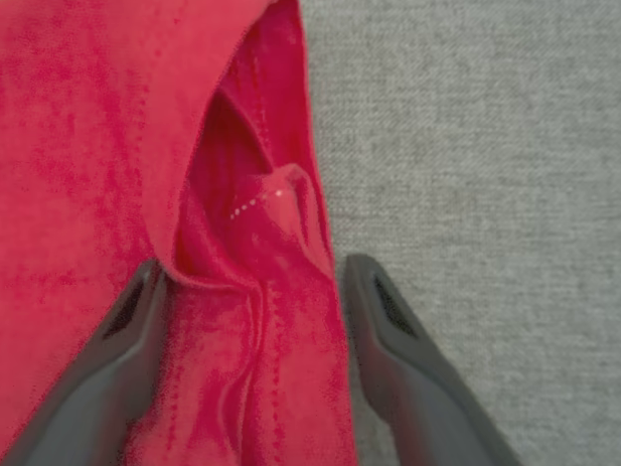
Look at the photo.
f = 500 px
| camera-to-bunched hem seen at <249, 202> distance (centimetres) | 9.6 |
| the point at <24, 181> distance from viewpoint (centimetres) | 9.7 |
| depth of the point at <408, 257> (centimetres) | 10.2 |
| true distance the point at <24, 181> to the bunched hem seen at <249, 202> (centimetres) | 4.8 |
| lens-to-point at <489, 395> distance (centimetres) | 9.7 |
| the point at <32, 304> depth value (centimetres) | 9.3 |
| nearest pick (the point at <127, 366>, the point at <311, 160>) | point at <127, 366> |
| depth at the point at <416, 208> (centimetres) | 10.5 |
